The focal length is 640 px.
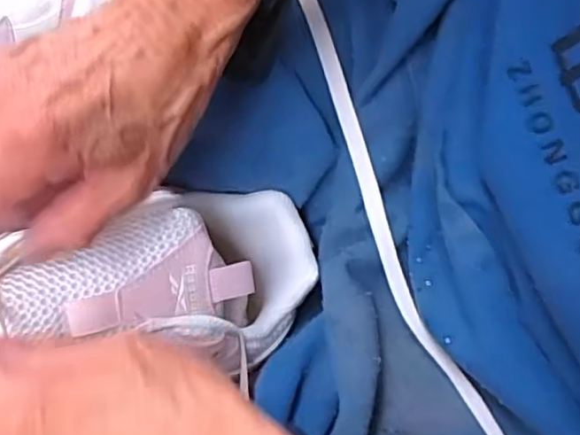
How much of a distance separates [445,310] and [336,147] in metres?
0.093

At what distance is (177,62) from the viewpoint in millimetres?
225

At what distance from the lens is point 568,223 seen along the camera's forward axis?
25.2 centimetres

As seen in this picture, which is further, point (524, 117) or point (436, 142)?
point (436, 142)

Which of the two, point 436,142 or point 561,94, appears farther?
point 436,142

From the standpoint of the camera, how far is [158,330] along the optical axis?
278mm

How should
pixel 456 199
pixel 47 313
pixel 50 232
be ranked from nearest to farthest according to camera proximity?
1. pixel 50 232
2. pixel 47 313
3. pixel 456 199

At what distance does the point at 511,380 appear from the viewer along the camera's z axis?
0.296m

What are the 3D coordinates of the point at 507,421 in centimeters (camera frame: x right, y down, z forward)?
(9.3, 8.7, 30.0)

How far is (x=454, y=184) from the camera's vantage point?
30.5 centimetres

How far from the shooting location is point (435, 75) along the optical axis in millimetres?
326

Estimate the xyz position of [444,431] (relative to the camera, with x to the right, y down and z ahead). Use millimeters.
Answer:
(66, 93, 302)

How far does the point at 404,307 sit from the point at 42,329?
169 mm

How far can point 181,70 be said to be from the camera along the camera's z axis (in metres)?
0.227

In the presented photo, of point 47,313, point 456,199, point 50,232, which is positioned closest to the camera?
point 50,232

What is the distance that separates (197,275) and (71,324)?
0.199ft

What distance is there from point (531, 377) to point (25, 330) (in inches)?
8.44

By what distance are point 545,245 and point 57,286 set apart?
7.74 inches

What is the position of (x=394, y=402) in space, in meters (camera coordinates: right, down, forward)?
(0.046, 0.083, 0.307)

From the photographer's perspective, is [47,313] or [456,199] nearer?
[47,313]

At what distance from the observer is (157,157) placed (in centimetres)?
23.4

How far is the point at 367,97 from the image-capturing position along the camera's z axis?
32.2 centimetres

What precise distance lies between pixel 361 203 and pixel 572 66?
11.9cm
